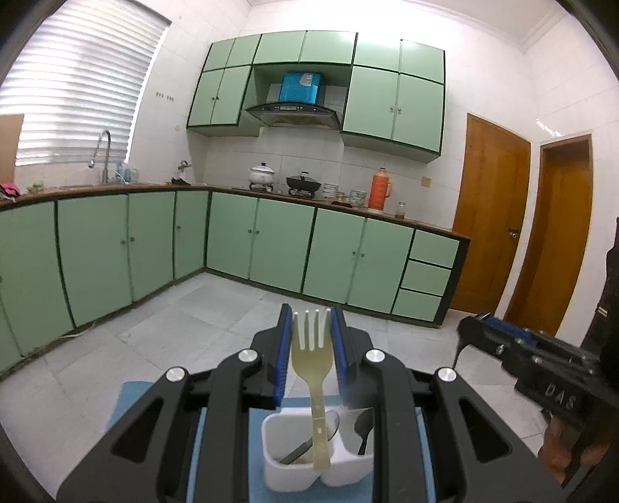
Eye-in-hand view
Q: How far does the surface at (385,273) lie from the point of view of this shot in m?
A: 1.72
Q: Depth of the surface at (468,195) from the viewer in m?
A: 1.92
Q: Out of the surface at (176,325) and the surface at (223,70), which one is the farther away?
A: surface at (223,70)
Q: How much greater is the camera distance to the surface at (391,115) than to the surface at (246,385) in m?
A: 1.46
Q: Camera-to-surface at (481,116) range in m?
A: 1.67
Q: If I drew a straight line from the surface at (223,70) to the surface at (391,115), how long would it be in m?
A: 1.66
